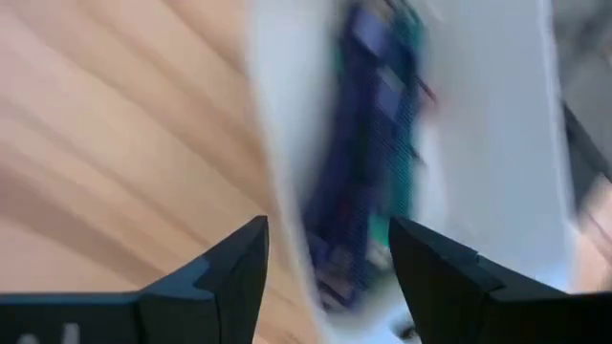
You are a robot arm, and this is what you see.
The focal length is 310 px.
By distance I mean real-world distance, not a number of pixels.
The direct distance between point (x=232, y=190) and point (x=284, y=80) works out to 0.07 m.
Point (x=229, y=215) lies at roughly 0.19 m from the camera.
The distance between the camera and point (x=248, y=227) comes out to 0.09 m.
